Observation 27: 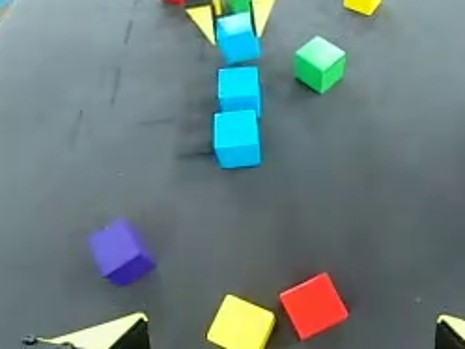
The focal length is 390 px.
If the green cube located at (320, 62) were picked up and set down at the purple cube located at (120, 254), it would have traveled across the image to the left.
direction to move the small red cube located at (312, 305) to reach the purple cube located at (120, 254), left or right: left
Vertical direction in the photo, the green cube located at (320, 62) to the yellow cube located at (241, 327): down.
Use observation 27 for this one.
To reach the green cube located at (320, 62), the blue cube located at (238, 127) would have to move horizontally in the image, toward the right.
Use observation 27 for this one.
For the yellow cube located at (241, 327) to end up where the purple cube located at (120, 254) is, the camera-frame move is 82 mm to the left, 36 mm up and 21 mm forward.
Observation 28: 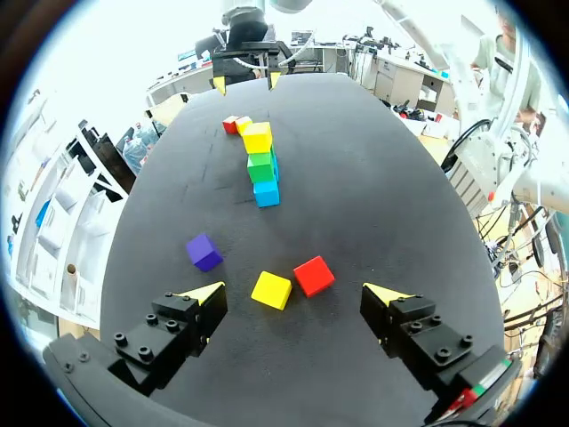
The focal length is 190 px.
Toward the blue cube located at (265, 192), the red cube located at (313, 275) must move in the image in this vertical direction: up.
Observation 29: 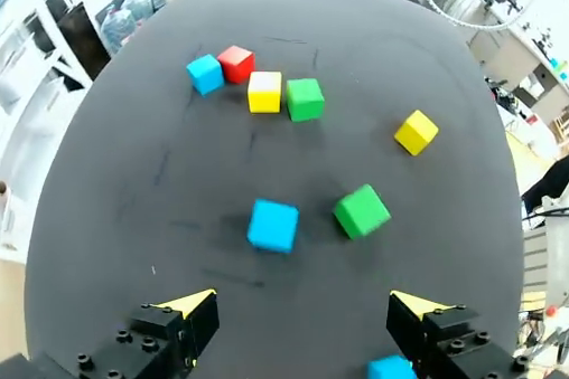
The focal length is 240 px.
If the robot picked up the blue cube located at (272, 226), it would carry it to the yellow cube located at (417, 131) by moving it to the right in the frame.
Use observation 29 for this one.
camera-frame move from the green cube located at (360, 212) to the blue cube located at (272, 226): 65 mm to the left, 10 mm down and 9 mm back
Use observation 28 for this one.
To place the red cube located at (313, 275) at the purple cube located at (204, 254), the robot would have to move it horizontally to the left in the image.
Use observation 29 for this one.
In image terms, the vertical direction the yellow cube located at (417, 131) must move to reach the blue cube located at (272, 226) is down.
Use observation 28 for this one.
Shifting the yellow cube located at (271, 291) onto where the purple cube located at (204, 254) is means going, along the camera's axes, 80 mm to the left, 30 mm up and 24 mm forward.
